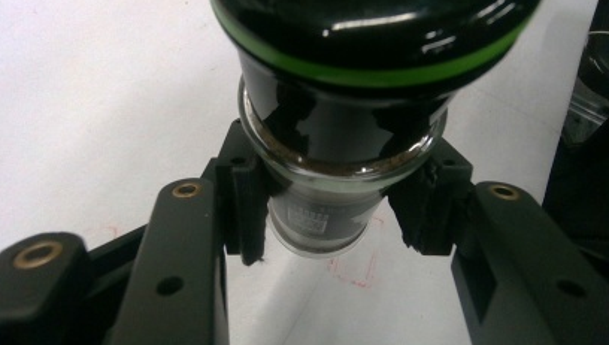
(1) distance from camera to the surface at (61, 188)? Tell me briefly.
Solution: The surface at (61, 188) sits 194 millimetres from the camera.
(2) From the camera, how far is the jar at (341, 132)? Tell me briefly.
Solution: From the lens, the jar at (341, 132) is about 63 millimetres away.
(3) Find the real distance, not the image one, between the surface at (15, 173) and the surface at (264, 156). Tell me briefly.
Solution: distance from the surface at (15, 173) to the surface at (264, 156) is roughly 200 millimetres
(4) Please determine how far apart the surface at (132, 208) and the jar at (341, 132) are. Tell me briefly.
Solution: The 3D distance between the surface at (132, 208) and the jar at (341, 132) comes to 174 millimetres.
(5) What's the depth to the surface at (166, 18)? Tell me briefly.
Solution: The surface at (166, 18) has a depth from the camera of 260 millimetres.
